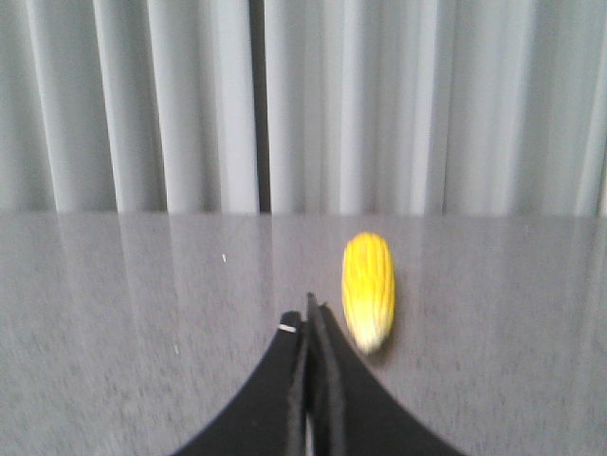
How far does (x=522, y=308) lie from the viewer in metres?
0.450

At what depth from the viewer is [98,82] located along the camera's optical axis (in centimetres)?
76.5

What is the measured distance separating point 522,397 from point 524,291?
18.9cm

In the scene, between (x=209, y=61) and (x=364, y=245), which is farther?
(x=209, y=61)

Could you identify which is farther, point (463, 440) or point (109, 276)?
point (109, 276)

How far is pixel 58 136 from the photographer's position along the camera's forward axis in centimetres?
76.2

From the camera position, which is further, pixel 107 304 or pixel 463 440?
pixel 107 304

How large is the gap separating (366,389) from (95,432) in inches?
10.98

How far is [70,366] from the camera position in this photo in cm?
36.3

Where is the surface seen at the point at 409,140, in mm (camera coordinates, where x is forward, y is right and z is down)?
(734, 171, -121)

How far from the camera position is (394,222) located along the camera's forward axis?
29.11 inches

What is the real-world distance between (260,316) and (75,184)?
20.18 inches

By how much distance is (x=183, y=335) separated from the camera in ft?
1.326

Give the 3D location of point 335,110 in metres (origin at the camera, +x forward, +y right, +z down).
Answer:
(0.730, 0.054, -0.166)

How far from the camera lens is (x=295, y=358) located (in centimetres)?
8.8

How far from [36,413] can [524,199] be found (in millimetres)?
720

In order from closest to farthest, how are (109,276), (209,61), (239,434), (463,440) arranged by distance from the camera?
1. (239,434)
2. (463,440)
3. (109,276)
4. (209,61)

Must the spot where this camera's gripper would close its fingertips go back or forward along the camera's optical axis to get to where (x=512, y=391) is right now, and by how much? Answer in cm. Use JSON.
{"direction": "forward", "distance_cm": 21.2}

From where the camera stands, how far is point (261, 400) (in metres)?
0.075

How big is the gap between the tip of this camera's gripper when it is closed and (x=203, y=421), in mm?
221

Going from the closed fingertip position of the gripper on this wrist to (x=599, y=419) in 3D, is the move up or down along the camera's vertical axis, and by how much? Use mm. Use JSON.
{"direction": "down", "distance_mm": 97}

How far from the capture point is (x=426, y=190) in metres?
0.744

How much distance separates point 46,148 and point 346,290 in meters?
0.624

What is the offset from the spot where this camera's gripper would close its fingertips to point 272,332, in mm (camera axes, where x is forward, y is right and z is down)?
(293, -27, 69)

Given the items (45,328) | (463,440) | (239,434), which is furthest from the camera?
(45,328)

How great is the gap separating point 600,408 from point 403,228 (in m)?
0.417

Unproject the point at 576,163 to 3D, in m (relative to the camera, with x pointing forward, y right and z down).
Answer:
(0.733, 0.429, -0.083)
